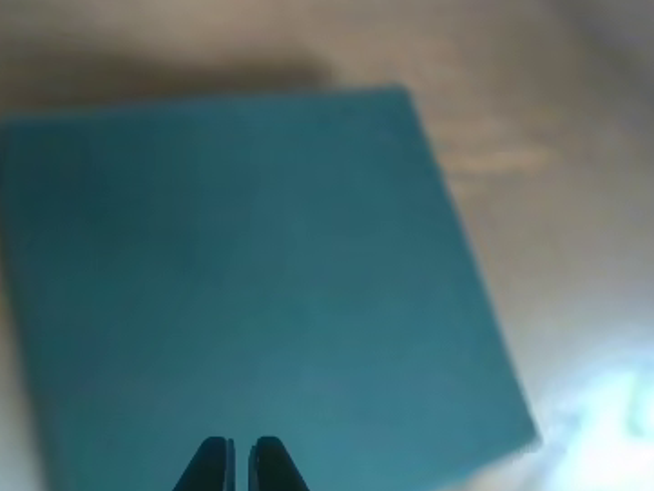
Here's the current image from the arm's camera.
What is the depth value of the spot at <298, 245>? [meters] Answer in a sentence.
The camera is separated from the spot at <298, 245> by 0.250 m.

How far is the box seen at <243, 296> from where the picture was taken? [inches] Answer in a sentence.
The box seen at <243, 296> has a depth from the camera of 9.2 in.

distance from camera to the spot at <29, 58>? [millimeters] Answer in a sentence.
In camera coordinates, the spot at <29, 58> has a depth of 290 mm.

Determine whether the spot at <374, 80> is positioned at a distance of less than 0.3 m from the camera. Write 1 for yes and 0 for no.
0

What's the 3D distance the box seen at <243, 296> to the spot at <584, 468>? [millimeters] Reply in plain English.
Straight-line distance, the box seen at <243, 296> to the spot at <584, 468>: 337 mm.

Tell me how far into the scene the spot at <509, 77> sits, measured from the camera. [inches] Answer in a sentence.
In this image, the depth of the spot at <509, 77> is roughly 18.8 in.

